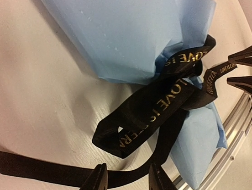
[INFO] forward reach from fingertips to the slack ribbon @ (152, 107) (centimetres): 5.0
[INFO] left or right from the gripper to the slack ribbon @ (152, 107): right
[INFO] the slack ribbon @ (152, 107) up/down from approach axis (gripper frame) (centimetres; use signs: + is up): 1.8
